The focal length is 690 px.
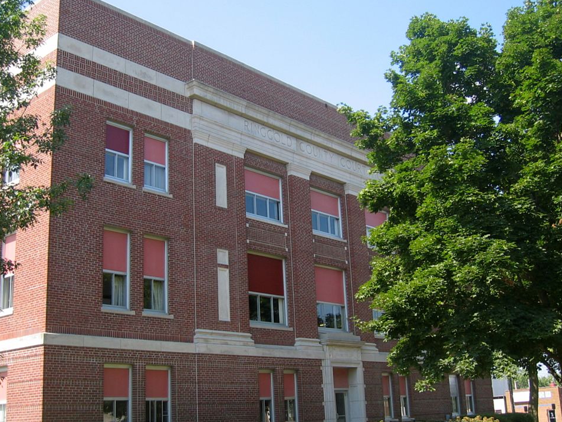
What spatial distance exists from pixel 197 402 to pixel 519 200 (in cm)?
1209

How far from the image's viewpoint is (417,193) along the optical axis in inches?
799

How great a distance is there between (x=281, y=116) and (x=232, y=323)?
9210 mm

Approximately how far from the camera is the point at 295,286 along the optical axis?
2810 cm

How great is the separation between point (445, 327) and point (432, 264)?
5.67 ft

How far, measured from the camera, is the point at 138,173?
76.5ft

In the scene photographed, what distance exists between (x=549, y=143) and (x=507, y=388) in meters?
64.7

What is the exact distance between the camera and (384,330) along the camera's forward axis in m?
20.2

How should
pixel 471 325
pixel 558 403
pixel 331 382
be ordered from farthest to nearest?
pixel 558 403
pixel 331 382
pixel 471 325

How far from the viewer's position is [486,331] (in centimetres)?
1823

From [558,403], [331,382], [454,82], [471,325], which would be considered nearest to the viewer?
[471,325]

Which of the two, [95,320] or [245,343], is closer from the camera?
[95,320]

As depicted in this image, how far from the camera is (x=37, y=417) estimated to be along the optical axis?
18.8 metres

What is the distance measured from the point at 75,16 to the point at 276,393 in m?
15.2

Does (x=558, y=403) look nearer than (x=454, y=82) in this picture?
No

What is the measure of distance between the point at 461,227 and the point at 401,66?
22.5 feet

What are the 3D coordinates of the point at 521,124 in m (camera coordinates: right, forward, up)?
(6.72, 19.13, 2.41)

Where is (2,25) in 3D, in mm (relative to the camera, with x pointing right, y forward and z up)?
(-6178, 15112, 4110)

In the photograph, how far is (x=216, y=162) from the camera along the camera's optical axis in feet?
85.4

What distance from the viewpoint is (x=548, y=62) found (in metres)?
18.6

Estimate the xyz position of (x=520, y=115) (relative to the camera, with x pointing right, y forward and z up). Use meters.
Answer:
(6.78, 19.38, 2.69)

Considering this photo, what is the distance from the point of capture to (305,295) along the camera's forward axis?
28.4m

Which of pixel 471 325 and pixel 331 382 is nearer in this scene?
pixel 471 325
